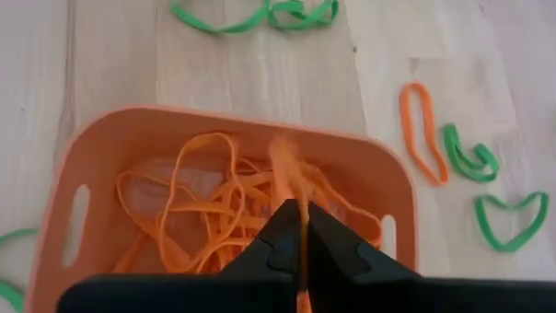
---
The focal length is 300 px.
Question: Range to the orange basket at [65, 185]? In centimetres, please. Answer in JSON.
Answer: {"estimate_cm": 11.4}

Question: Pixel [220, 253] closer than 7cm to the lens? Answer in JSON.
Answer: {"estimate": false}

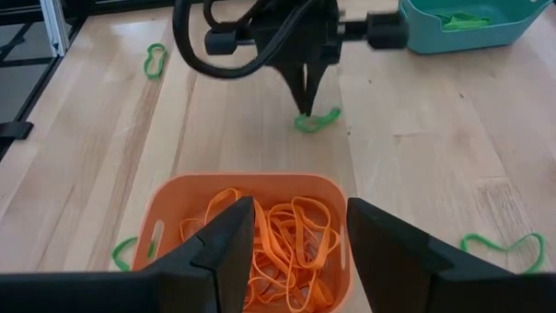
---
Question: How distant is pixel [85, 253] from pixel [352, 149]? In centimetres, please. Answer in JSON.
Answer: {"estimate_cm": 28.2}

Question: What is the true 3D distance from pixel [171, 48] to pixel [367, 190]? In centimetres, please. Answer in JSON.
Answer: {"estimate_cm": 35.5}

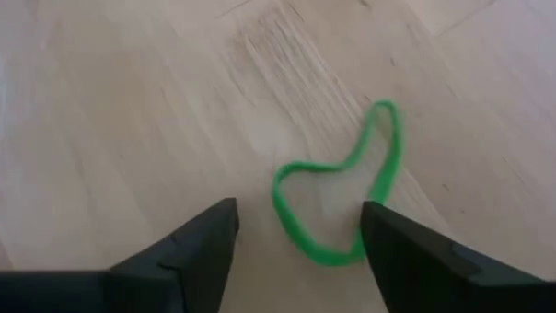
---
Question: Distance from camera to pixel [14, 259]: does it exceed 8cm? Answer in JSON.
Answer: {"estimate": true}

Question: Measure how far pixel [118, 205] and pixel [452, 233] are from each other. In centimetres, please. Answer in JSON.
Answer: {"estimate_cm": 12.3}

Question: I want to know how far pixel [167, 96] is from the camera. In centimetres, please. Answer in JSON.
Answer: {"estimate_cm": 11.6}

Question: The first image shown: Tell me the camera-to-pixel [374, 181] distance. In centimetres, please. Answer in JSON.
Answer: {"estimate_cm": 15.8}

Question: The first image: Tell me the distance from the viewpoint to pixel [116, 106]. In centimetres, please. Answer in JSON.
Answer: {"estimate_cm": 17.8}

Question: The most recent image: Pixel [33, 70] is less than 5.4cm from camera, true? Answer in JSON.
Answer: {"estimate": false}

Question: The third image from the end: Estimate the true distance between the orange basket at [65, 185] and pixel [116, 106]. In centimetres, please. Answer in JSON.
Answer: {"estimate_cm": 7.8}

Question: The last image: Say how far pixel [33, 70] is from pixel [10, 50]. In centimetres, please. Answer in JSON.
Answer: {"estimate_cm": 1.4}

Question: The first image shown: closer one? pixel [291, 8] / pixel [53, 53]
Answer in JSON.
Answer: {"estimate": "pixel [53, 53]"}

